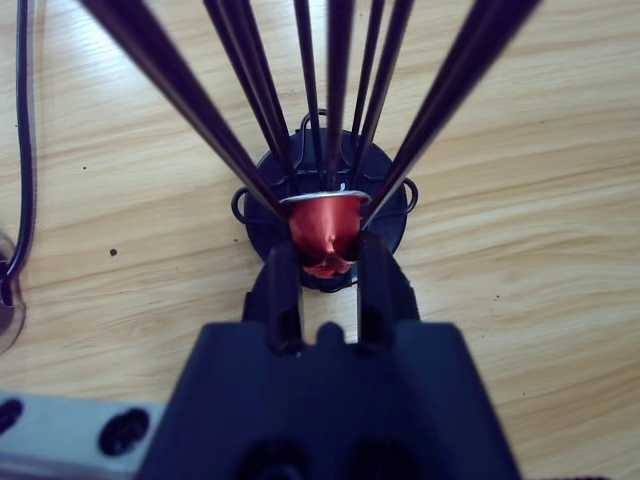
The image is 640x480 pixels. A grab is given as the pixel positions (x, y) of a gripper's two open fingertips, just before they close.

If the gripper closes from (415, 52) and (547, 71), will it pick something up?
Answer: No

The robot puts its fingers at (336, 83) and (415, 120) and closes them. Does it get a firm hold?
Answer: Yes

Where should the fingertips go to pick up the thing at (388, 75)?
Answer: [[339, 98], [410, 116]]

